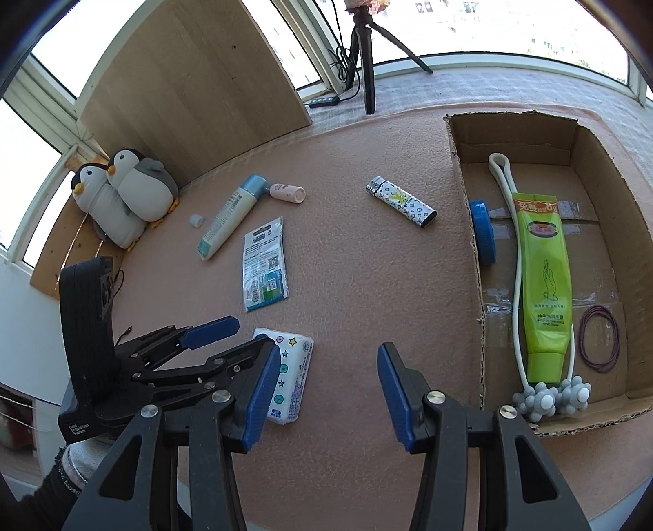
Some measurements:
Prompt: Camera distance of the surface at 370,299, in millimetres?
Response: Approximately 217 millimetres

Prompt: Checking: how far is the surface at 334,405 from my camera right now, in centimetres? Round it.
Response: Approximately 19 centimetres

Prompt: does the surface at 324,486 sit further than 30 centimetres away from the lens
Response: No

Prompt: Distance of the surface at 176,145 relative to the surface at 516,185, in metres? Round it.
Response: Approximately 0.63 metres

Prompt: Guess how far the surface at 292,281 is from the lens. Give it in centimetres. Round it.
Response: Approximately 26 centimetres

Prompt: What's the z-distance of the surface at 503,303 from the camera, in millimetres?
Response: Approximately 161 millimetres

